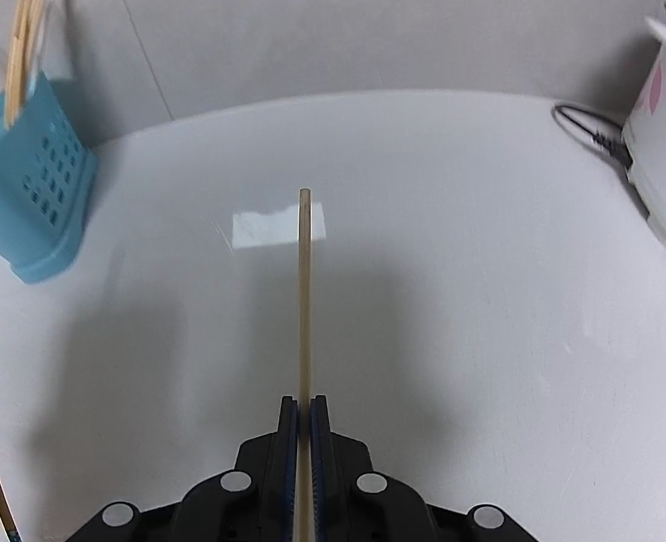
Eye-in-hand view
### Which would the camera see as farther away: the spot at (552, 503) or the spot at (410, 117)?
spot at (410, 117)

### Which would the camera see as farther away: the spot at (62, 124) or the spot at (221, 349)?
spot at (62, 124)

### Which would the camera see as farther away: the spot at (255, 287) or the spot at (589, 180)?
spot at (589, 180)

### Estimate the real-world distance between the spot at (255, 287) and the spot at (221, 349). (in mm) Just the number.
48

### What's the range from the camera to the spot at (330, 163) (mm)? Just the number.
307

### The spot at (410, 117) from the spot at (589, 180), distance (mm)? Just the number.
189

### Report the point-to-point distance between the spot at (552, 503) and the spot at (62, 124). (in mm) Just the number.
487

